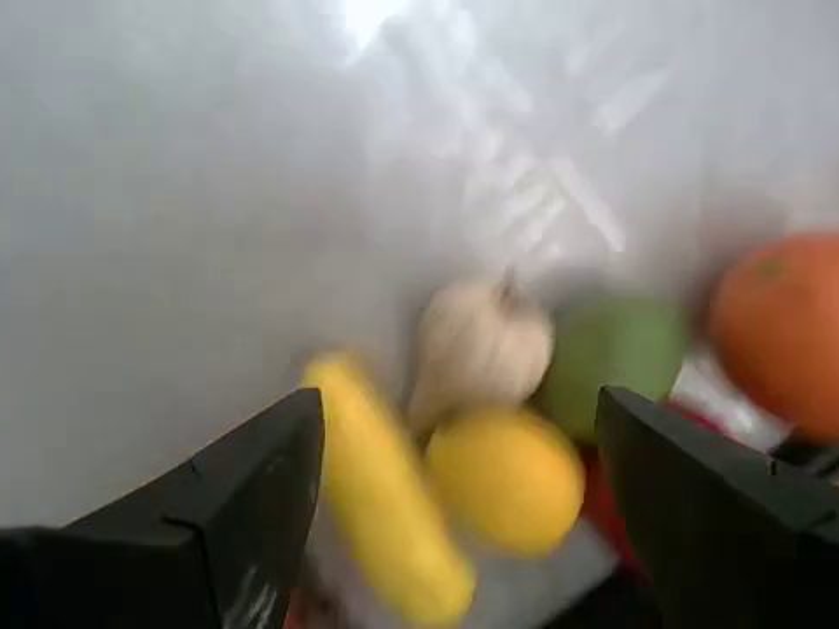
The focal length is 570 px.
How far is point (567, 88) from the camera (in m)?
0.203
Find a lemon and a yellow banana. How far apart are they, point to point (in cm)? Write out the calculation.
Lemon: pixel (507, 476), depth ≈ 20.4 cm
Yellow banana: pixel (374, 498), depth ≈ 20.8 cm
Difference in the image plane ≈ 4.9 cm
Depth difference = 20.8 − 20.4 = 0.4 cm
Total distance = √(difference in the image plane² + depth difference²) = √(4.9² + 0.4²) = 4.9 cm
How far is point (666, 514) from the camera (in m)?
0.082
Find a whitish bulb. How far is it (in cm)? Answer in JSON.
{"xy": [481, 346], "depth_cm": 19.2}
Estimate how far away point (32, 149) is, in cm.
18.4
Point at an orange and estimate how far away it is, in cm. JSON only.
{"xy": [832, 332], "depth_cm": 19.3}
